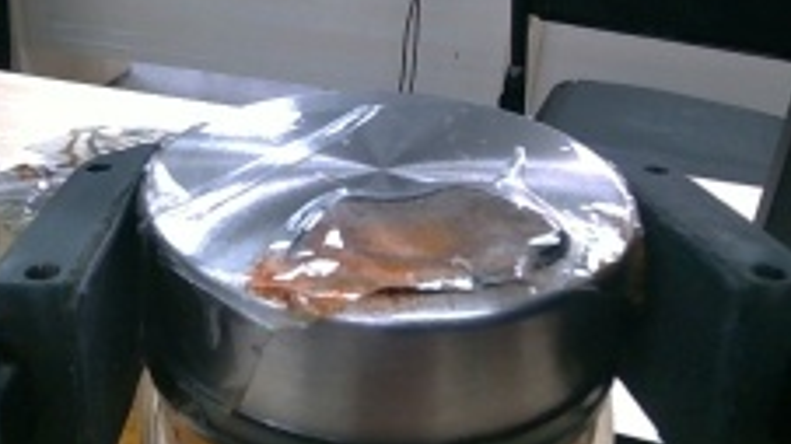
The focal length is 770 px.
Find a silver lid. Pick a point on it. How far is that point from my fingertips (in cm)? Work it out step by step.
Where the fingertips would meet: pixel (360, 200), depth ≈ 11.2 cm
Silver lid: pixel (435, 358), depth ≈ 6.7 cm
Forward = object depth − fingertip depth = 6.7 − 11.2 = -4.5 cm
Right of the fingertips ≈ 0.3 cm
Down from the fingertips ≈ 1.1 cm
Distance = √(forward² + right² + down²) = √((-4.5)² + 0.3² + 1.1²) = 4.6 cm
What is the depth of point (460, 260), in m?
0.074
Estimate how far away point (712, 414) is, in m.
0.073
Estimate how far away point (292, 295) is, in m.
0.069
